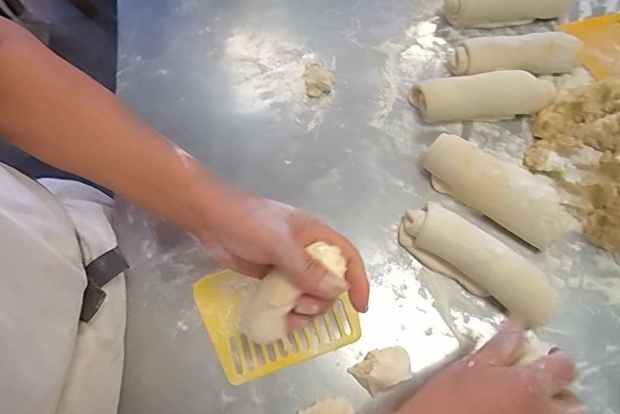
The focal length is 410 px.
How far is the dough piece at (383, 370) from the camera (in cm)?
41.4
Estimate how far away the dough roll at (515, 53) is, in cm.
56.0
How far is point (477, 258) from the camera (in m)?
0.424
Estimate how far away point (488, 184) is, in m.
0.457
